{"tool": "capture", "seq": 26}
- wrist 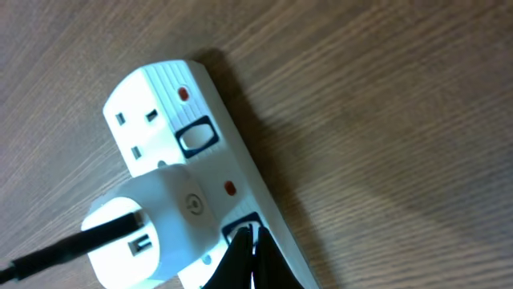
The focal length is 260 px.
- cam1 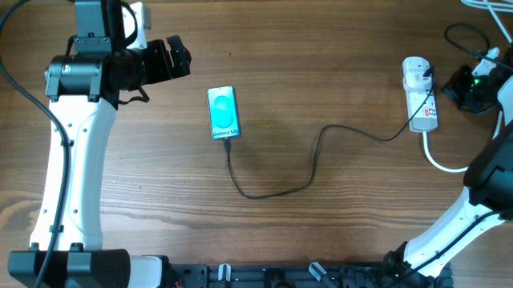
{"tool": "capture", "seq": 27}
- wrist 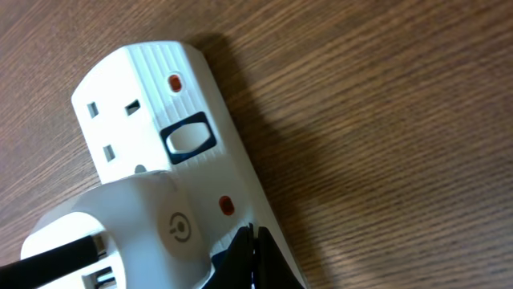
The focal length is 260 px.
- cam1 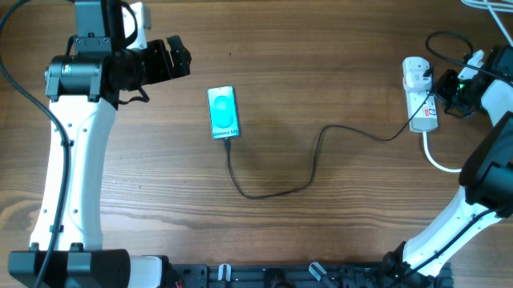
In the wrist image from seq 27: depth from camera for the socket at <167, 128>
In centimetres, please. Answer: 10.6
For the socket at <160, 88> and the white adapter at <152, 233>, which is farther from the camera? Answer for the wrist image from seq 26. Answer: socket
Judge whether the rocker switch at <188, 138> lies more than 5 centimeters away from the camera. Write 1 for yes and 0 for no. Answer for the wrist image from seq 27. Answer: 1
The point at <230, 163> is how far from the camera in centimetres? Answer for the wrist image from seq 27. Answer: 10.2
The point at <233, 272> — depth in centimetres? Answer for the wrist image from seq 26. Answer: 6.2
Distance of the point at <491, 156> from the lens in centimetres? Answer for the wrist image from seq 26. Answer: 9.9
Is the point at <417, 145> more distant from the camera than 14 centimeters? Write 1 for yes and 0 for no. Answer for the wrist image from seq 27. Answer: 0
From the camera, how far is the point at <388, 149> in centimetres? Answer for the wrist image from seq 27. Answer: 9.6
